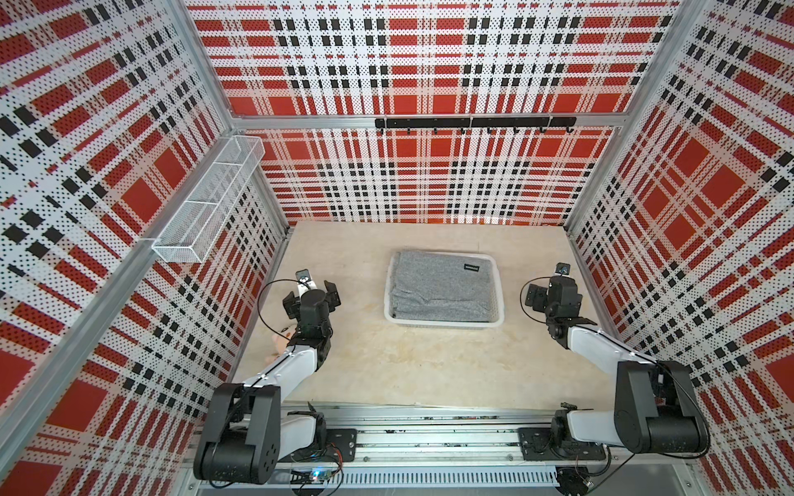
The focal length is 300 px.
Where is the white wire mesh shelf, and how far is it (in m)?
(190, 235), 0.701 m
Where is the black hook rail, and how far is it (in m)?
(407, 124), 0.906 m
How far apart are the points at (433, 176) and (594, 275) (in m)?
0.71
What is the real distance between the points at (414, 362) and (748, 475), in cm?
74.3
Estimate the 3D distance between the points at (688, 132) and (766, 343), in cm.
49.8
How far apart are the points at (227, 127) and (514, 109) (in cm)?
86.1
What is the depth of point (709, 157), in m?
0.69
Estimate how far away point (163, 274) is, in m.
0.68
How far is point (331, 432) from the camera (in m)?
0.76
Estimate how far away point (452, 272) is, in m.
0.96
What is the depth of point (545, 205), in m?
1.21
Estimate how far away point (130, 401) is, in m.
0.60
